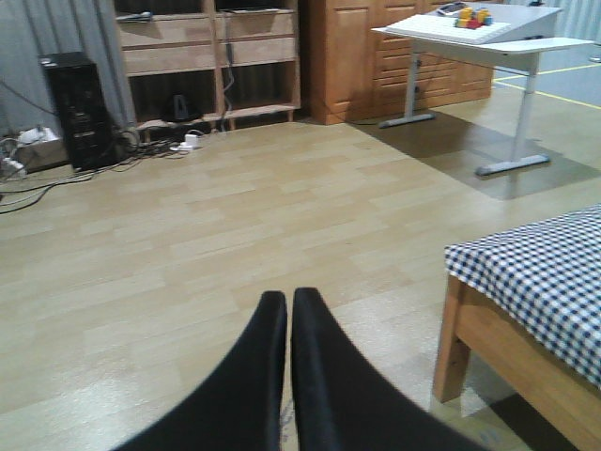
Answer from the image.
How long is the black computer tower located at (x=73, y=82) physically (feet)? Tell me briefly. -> Physically, the black computer tower located at (x=73, y=82) is about 2.2 ft in length.
